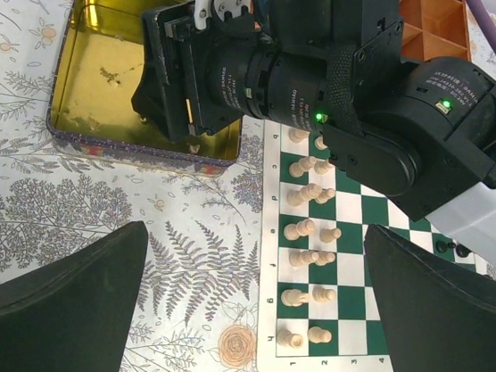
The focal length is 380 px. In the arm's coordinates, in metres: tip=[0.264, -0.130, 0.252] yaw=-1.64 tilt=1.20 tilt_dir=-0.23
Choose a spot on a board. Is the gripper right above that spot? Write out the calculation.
Board: pixel (354, 354)
Going straight down, the gripper lands at: (163, 273)
Error right in the image: about 0.211 m
Error up in the image: about -0.082 m
Image right, in the arm's axes = (cos(yaw), sin(yaw)) = (cos(-1.64), sin(-1.64)) = (-0.069, -0.998)
Image up, in the arm's axes = (-sin(yaw), cos(yaw)) = (0.998, -0.069)
Move = error right * image right + error up * image up = 0.211 * (-0.069, -0.998) + (-0.082) * (0.998, -0.069) = (-0.096, -0.205) m
New position = tip + move = (0.264, -0.130) + (-0.096, -0.205) = (0.168, -0.335) m
Distance to move = sqrt((-0.096)^2 + (-0.205)^2) = 0.226 m
Lined up (within 0.02 m)? 0.226 >= 0.02, so no
